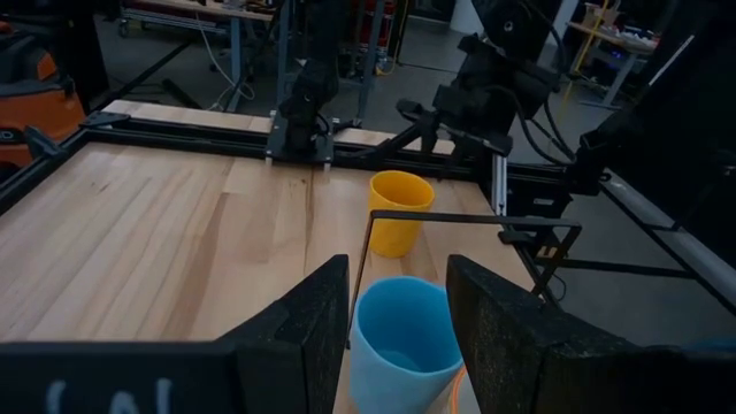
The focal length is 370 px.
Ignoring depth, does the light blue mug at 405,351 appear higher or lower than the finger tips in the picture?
Lower
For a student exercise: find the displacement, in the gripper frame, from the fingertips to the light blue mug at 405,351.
22 mm to the right, 192 mm down, 192 mm forward
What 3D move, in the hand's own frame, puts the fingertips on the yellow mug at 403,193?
36 mm to the right, 109 mm down, 429 mm forward
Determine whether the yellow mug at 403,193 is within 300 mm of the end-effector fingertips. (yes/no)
No
